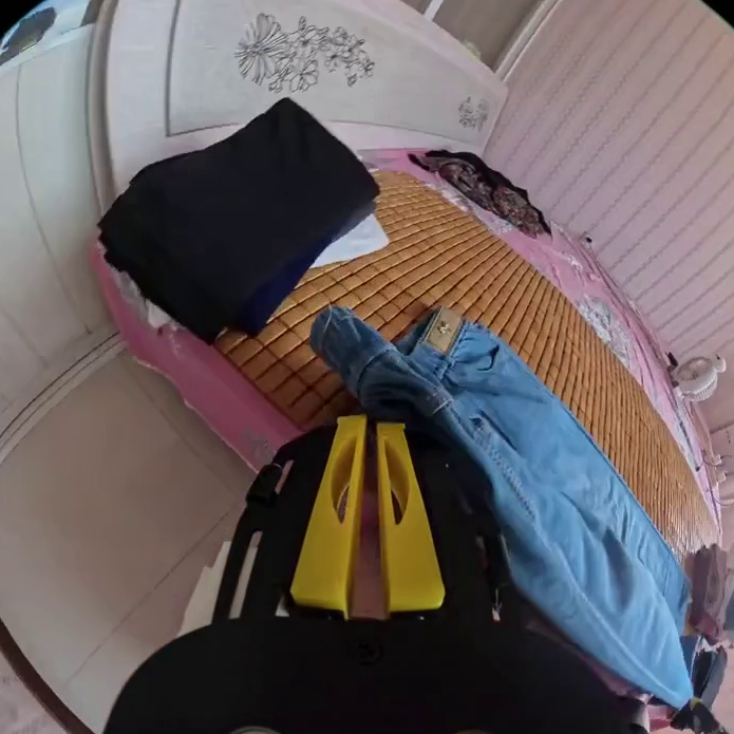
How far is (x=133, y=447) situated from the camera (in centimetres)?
70.1

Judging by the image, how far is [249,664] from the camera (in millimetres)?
34

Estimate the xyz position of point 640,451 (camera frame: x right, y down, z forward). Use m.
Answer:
(0.748, 0.196, 0.578)

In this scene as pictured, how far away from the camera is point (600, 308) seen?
1020 mm

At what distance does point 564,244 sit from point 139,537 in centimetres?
214.9

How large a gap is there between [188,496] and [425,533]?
0.86m

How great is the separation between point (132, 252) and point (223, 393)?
8.60 inches

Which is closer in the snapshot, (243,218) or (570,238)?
(243,218)

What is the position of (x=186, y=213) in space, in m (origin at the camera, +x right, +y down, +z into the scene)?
(-0.208, -0.185, 0.291)

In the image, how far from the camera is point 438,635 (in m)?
0.04

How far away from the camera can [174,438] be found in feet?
2.49

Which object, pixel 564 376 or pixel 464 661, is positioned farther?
pixel 564 376

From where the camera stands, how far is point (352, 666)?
0.114 feet

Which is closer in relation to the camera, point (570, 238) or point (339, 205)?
point (339, 205)

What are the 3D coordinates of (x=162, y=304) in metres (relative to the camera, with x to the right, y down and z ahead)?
(-0.242, -0.082, 0.306)

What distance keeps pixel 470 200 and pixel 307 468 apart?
124.1cm

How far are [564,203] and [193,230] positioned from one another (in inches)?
85.42

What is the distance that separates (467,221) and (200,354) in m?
0.87

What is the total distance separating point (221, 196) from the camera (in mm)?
310

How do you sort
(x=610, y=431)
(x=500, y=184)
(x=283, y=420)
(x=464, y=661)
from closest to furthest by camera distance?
(x=464, y=661), (x=283, y=420), (x=610, y=431), (x=500, y=184)

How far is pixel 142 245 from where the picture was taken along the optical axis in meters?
0.28

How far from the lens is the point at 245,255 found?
32.7 centimetres

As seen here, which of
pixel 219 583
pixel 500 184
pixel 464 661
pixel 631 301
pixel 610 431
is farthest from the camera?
pixel 631 301
